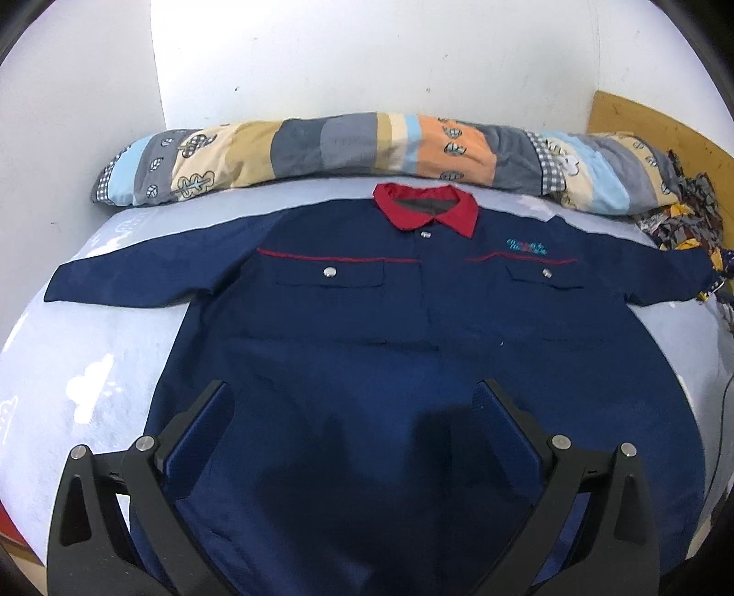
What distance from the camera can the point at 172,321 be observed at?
28.6 cm

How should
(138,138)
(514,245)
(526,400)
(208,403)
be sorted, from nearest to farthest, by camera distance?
(208,403) → (526,400) → (514,245) → (138,138)

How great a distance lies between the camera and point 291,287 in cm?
28.0

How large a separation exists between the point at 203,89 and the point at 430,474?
1284 mm

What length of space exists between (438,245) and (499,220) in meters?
0.150

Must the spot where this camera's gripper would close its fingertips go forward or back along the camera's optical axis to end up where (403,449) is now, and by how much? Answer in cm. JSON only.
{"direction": "forward", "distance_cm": 2.7}

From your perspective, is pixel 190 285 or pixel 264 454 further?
pixel 190 285

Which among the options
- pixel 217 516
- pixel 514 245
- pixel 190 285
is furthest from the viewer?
pixel 514 245

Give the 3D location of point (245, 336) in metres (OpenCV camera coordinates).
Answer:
(-0.094, 0.030, 0.232)

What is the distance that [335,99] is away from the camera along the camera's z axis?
2.761 feet

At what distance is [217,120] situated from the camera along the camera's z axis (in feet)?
2.815

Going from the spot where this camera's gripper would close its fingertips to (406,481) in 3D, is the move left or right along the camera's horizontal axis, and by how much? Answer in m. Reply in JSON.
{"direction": "right", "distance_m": 0.031}

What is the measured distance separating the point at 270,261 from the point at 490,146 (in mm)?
513

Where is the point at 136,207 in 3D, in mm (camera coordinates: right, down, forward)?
(-616, -264, 594)

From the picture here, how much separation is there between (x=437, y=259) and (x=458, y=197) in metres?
0.193

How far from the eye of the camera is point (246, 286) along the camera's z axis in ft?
0.914

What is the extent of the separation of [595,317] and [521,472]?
272mm

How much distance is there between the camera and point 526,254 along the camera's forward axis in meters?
0.323

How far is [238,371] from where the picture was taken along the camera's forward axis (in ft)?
0.675

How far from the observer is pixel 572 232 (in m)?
0.385

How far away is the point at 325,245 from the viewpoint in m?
0.345

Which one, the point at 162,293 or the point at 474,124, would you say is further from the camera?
the point at 474,124

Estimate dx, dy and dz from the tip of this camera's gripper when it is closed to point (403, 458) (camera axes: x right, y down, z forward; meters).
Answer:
(0.030, 0.062, 0.023)

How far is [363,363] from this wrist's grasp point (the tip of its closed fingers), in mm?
80

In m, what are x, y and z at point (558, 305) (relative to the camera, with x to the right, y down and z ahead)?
(0.214, 0.004, 0.242)

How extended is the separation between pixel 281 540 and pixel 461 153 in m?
0.633
